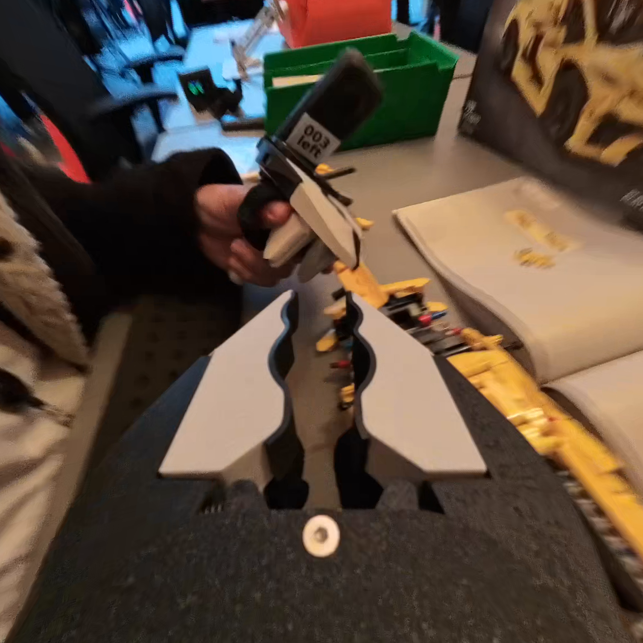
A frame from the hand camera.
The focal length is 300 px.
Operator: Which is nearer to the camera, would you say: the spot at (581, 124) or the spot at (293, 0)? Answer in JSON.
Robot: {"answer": "spot at (581, 124)"}
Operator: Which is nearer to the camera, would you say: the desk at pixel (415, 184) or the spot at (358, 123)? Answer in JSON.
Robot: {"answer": "spot at (358, 123)"}
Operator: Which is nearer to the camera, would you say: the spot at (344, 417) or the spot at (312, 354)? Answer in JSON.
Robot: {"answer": "spot at (344, 417)"}
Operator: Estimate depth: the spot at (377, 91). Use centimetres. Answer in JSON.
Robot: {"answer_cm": 23.3}
